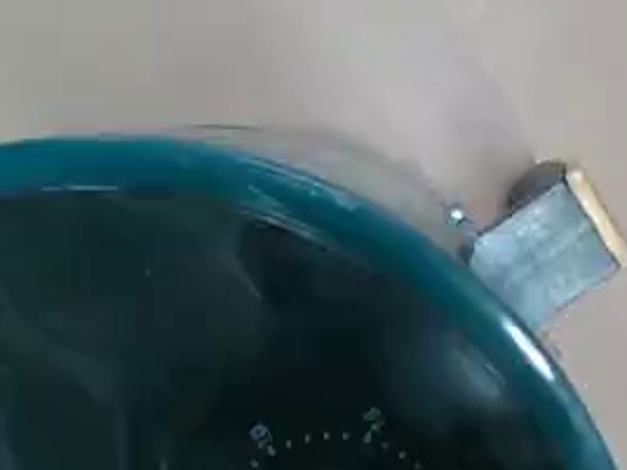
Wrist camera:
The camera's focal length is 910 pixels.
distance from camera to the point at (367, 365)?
It's roughly 6.5 inches from the lens.
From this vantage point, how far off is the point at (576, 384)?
I'd say 16.6 inches.
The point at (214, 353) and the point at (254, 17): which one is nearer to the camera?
Should be the point at (214, 353).
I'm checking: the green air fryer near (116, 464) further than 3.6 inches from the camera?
yes
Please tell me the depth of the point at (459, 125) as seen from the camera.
It's roughly 16.5 inches from the lens.
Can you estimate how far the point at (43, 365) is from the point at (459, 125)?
Around 11.2 inches, point to point.
